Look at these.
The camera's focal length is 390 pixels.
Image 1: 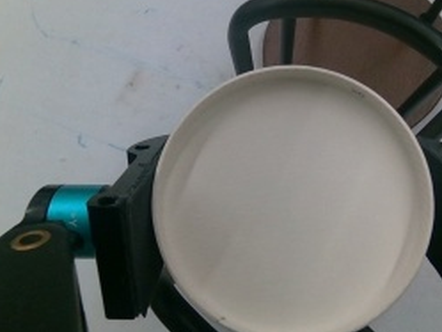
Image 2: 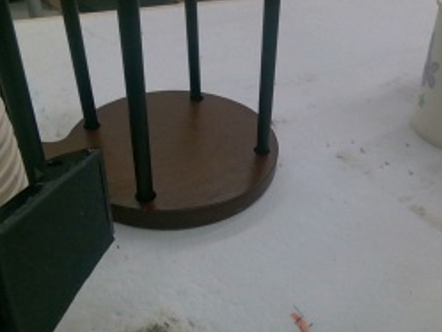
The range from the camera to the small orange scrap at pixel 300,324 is 5.3 inches.
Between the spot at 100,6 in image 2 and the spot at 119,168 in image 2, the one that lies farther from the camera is the spot at 100,6 in image 2.
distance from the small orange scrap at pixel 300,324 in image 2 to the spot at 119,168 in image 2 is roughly 4.1 inches
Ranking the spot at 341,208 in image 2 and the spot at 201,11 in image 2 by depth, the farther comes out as the spot at 201,11 in image 2.
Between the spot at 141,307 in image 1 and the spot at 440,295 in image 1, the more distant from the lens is the spot at 440,295 in image 1.
